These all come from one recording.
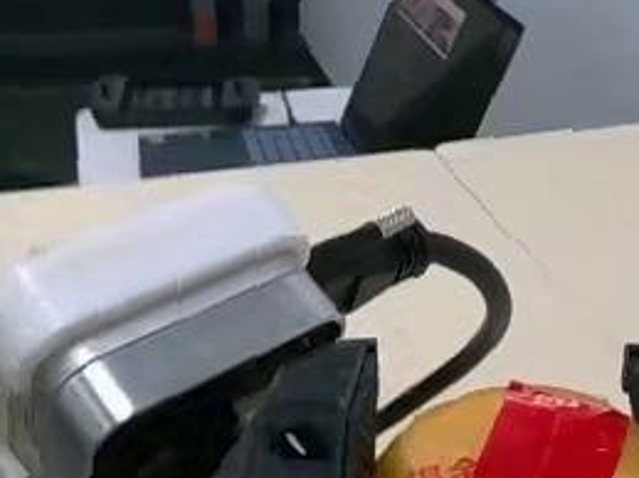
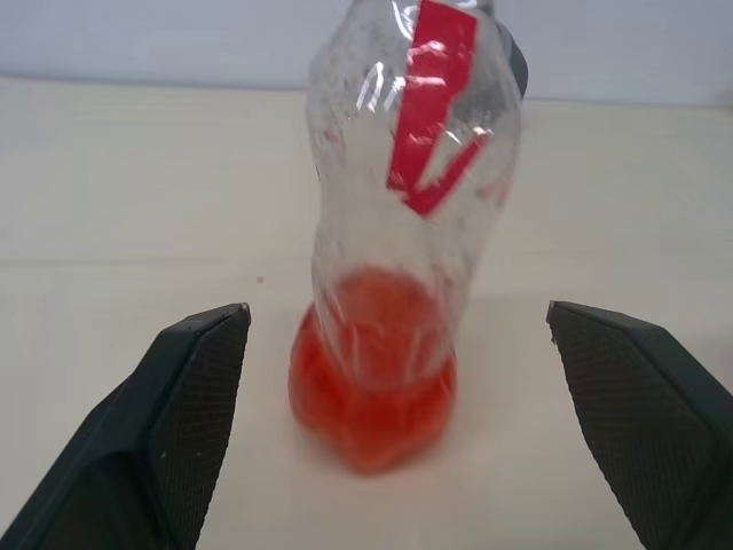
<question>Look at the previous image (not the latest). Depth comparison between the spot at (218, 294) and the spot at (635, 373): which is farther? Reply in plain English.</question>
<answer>Probably the spot at (218, 294).</answer>
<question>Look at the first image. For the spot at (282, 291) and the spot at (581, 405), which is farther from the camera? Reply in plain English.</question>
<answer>the spot at (282, 291)</answer>
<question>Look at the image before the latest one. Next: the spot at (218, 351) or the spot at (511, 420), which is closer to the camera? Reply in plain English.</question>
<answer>The spot at (511, 420) sits closer.</answer>
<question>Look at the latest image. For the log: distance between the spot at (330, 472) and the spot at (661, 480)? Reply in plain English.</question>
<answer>I'd say 4 in.</answer>
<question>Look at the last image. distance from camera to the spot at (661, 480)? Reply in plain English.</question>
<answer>The spot at (661, 480) sits about 3 in away.</answer>
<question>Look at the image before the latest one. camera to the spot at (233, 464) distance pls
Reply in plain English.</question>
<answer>3 in.</answer>
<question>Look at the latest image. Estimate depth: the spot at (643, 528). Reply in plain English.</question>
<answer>The spot at (643, 528) sits about 3 in away.</answer>
